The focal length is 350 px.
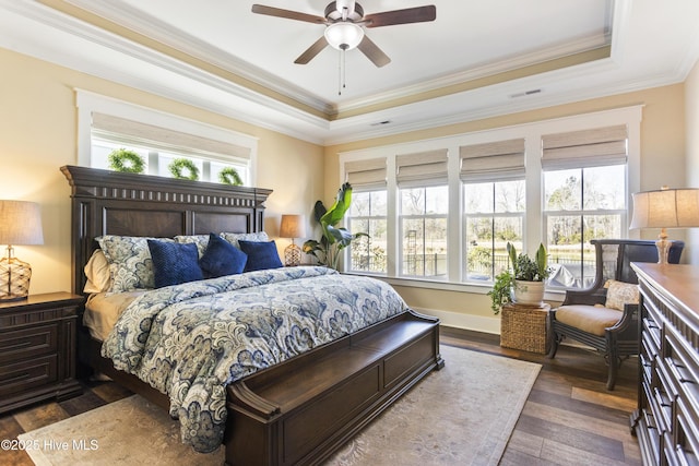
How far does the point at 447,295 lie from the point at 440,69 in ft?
9.06

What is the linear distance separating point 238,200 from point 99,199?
1.47 m

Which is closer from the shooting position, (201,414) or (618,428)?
(201,414)

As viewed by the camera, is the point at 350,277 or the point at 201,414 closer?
the point at 201,414

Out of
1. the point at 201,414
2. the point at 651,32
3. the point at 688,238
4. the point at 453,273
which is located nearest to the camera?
the point at 201,414

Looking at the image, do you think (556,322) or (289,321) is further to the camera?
(556,322)

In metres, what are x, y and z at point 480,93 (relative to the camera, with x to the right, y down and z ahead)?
(1.43, -1.54, 3.85)

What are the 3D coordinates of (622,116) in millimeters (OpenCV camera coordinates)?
(2755, -1182, 3539)

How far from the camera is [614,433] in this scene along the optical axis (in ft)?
7.04

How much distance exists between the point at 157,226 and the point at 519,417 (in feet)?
11.6

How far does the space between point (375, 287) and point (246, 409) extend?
1.66 meters

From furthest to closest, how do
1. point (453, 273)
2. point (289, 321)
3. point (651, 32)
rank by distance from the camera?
1. point (453, 273)
2. point (651, 32)
3. point (289, 321)

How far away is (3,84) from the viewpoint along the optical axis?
273cm

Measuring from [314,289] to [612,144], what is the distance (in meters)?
3.38

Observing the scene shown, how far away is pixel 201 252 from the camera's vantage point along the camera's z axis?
3.45 m

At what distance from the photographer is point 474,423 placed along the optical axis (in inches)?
88.8

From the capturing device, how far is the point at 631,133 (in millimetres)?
3492

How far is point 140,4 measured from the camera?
280 cm

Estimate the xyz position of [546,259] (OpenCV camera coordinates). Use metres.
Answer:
(2.07, 0.28, 3.68)

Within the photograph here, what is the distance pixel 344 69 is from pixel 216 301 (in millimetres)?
2921

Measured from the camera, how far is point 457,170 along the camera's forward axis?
4.53m

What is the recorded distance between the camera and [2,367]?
2.33 metres

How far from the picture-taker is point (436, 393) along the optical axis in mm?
2674
